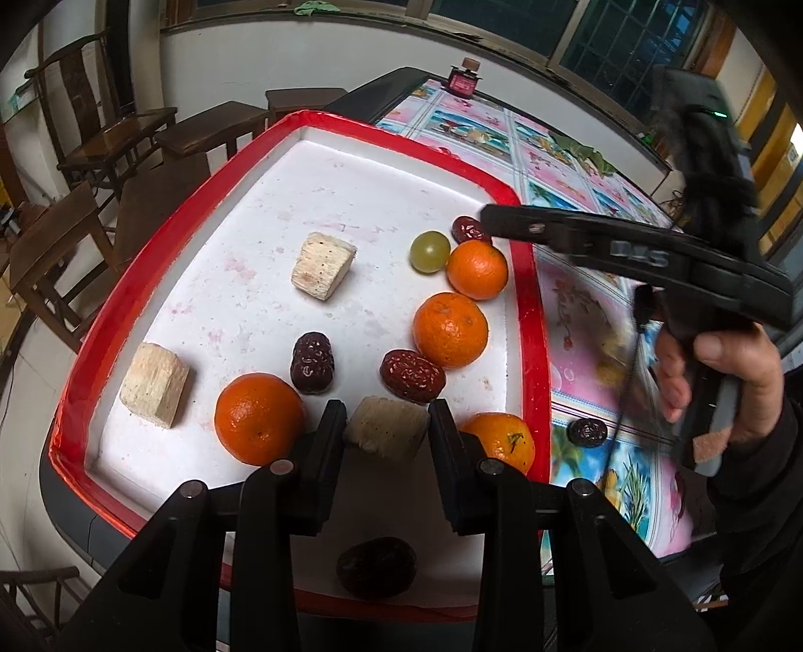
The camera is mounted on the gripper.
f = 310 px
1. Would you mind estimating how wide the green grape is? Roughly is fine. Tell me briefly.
Maybe 1 inch.
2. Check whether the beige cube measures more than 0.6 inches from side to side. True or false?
True.
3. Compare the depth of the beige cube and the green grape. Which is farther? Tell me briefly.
The green grape is deeper.
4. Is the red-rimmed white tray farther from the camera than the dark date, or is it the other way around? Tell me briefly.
The dark date is deeper.
